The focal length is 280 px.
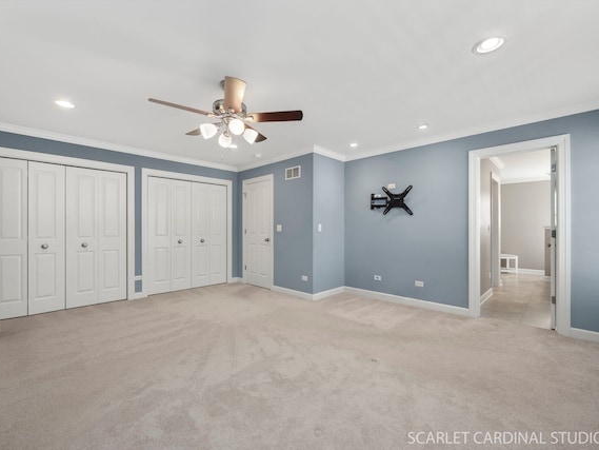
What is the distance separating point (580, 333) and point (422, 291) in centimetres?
170

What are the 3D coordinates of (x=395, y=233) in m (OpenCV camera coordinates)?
(1.59, 0.15, 4.72)

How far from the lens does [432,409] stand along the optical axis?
1.96 m

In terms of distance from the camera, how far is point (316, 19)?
182 cm

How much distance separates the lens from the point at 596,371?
8.28 ft

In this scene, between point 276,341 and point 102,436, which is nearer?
point 102,436

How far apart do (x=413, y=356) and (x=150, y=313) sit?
3.49 metres

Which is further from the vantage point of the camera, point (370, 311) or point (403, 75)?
point (370, 311)

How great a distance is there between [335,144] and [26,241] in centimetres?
480

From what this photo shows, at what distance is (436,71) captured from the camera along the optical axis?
2.49 m

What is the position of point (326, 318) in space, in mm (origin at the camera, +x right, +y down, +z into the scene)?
(366, 1289, 3820)

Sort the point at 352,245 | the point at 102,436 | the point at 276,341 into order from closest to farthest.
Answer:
1. the point at 102,436
2. the point at 276,341
3. the point at 352,245

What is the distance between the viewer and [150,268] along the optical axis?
4915 millimetres

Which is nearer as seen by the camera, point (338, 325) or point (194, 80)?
point (194, 80)

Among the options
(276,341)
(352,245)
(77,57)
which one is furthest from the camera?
(352,245)

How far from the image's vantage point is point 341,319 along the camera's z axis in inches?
149

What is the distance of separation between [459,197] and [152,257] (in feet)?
16.9

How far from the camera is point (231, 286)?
580 centimetres

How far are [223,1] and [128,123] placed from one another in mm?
2638

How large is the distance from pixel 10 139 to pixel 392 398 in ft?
17.9

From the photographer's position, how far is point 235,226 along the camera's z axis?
6240 mm

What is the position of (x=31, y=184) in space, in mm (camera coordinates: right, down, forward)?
(-3835, -567, 3784)

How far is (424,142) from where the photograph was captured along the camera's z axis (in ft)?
14.4
